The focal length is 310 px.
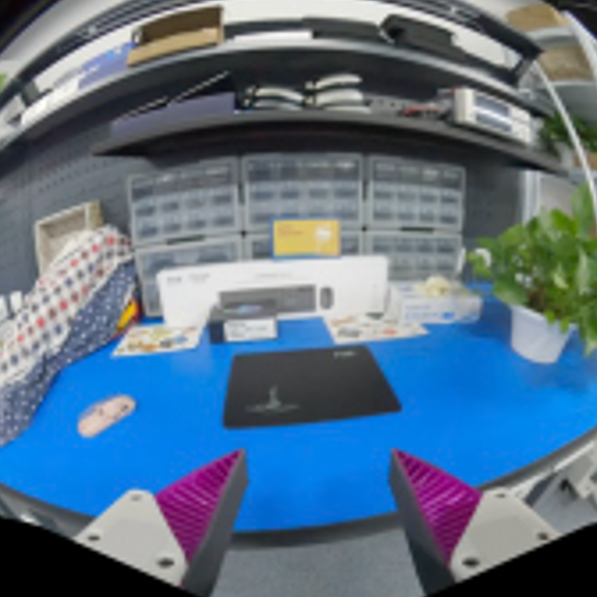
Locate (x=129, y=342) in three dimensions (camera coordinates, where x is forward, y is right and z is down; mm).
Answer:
(658, -403, 95)

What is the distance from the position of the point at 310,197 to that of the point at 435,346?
1.436 feet

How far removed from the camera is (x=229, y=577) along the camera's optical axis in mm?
716

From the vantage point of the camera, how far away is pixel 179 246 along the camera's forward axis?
725 mm

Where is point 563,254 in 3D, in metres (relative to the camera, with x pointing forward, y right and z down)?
(0.388, 0.457, -0.095)

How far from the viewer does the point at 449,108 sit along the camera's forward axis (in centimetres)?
53.1

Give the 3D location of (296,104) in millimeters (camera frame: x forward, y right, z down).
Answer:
(601, -9, -439)

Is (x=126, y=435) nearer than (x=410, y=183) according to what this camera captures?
Yes

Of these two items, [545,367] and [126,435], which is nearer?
[126,435]

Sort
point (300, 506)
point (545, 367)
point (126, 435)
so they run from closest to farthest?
point (300, 506) → point (126, 435) → point (545, 367)

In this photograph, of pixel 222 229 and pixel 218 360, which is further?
pixel 222 229

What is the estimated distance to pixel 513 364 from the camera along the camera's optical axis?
0.50 metres

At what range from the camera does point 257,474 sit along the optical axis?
0.32 metres

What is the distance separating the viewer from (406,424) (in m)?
0.39

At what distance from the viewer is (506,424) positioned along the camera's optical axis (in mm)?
354

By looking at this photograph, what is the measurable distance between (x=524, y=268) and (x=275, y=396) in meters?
0.54

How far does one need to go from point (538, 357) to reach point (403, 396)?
1.095ft

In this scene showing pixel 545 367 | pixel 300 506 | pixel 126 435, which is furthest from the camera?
pixel 545 367

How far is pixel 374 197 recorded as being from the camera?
719 millimetres

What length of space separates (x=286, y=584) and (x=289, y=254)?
41.03 inches

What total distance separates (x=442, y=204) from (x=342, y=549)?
1167 mm

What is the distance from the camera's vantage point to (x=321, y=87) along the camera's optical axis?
0.59 metres

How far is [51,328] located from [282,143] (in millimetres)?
755
